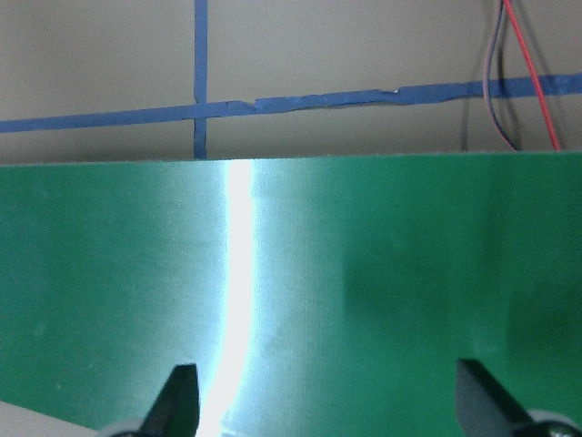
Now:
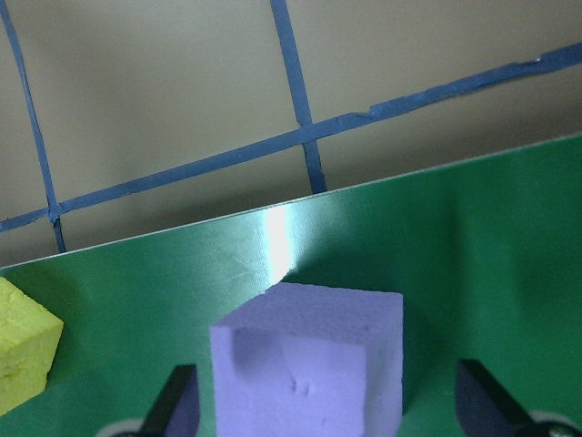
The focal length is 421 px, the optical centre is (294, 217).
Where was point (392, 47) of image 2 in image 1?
[284, 50]
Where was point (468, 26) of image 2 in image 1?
[348, 48]
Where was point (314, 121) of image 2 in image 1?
[207, 101]
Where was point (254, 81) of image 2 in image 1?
[166, 51]
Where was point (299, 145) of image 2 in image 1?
[191, 119]
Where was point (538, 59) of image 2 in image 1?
[396, 91]
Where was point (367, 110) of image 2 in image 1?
[253, 102]
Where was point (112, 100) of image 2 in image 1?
[42, 38]
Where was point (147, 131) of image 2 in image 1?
[66, 75]
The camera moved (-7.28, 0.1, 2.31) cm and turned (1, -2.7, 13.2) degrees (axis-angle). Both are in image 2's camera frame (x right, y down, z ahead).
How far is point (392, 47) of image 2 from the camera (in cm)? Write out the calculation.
Match in image 1: (284, 50)
Lens distortion: small
With the camera's turn undone = (284, 50) rotated by (-1, 2.7, -13.2) degrees = (267, 63)
Parallax in x = 267 − 392 = -125 px
Pixels from centre = 267 − 294 = -27 px
Depth = (focal length × move right − pixels from centre × move ahead) / parallax = (421 × (-7.28) − (-27) × 2.31) / (-125) = (-3064.88 − (-62.37)) / (-125) = -3002.51 / (-125) = 24.0 cm
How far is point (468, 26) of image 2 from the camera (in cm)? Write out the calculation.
Match in image 1: (348, 48)
Lens distortion: small
With the camera's turn undone = (348, 48) rotated by (-1, 2.7, -13.2) degrees = (328, 46)
Parallax in x = 328 − 468 = -140 px
Pixels from centre = 328 − 294 = 34 px
Depth = (focal length × move right − pixels from centre × move ahead) / parallax = (421 × (-7.28) − 34 × 2.31) / (-140) = (-3064.88 − 78.54) / (-140) = -3143.42 / (-140) = 22.5 cm
